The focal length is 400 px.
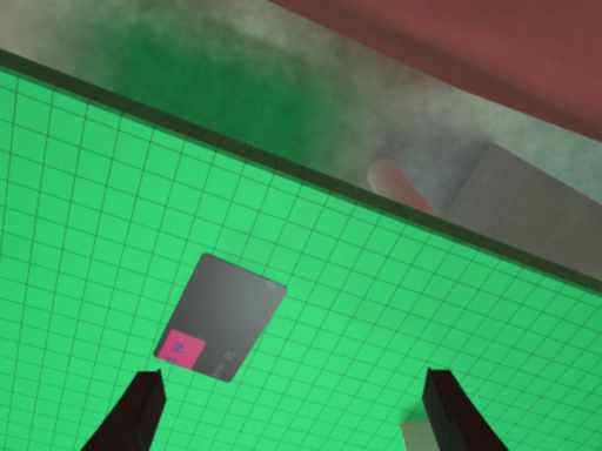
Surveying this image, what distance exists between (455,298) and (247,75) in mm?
888

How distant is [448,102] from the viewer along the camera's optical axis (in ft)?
3.398

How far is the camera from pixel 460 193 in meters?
1.144

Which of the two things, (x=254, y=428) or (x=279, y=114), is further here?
(x=279, y=114)

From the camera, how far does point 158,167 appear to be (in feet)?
0.662

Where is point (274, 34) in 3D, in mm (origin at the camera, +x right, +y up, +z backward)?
(-63, 453, -956)

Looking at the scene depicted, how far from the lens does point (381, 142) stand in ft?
3.536

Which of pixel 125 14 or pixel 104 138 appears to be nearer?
pixel 104 138

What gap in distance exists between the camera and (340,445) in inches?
11.81

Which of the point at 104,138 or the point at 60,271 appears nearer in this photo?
the point at 104,138

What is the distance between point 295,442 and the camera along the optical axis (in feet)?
0.974

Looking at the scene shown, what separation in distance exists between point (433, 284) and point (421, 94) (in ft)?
2.949

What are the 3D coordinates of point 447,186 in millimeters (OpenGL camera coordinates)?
(413, 111, -1138)

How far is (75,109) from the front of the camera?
18.8cm

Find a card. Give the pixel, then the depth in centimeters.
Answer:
[219,318], 24.4 centimeters

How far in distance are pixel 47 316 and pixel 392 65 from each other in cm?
95.2

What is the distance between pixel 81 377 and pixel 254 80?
34.20 inches

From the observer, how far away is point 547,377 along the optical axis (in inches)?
10.77
